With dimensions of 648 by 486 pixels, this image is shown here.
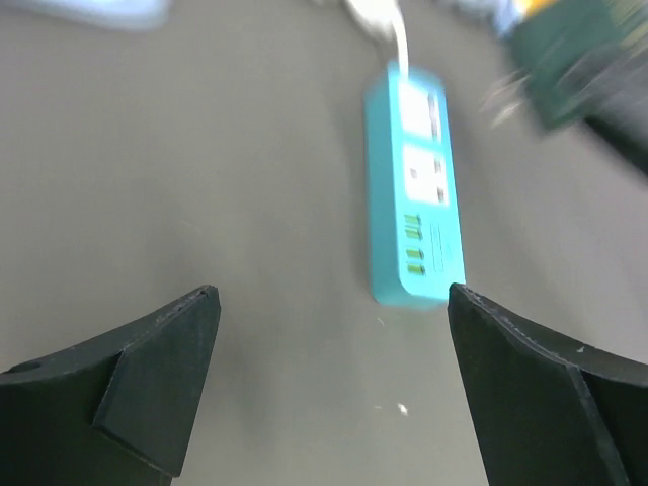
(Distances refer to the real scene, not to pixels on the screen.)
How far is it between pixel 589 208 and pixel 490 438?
369 mm

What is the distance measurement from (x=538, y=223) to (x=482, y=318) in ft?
0.909

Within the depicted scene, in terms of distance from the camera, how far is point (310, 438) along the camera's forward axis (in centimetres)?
20.5

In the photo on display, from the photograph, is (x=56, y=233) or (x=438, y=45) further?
(x=438, y=45)

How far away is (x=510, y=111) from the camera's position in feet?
1.278

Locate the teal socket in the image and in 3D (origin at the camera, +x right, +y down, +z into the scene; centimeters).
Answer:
(414,192), at (5.4, -3.2, 24.9)

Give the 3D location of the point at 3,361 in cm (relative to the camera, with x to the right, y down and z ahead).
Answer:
(-13.5, 4.9, 16.2)

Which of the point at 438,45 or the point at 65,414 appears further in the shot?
the point at 438,45

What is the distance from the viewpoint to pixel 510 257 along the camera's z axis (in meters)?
0.317

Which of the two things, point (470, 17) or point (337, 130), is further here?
point (470, 17)

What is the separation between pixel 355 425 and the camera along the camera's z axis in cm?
21.7

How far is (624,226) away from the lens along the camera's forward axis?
41.0 centimetres

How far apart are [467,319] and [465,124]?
270 millimetres

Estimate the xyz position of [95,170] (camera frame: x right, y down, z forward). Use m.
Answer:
(-0.121, -0.038, 0.204)

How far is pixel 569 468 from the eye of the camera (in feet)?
0.239

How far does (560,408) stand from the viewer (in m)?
0.074

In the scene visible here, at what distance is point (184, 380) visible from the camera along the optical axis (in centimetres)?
11.8

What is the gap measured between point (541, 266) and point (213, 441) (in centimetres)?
28.4
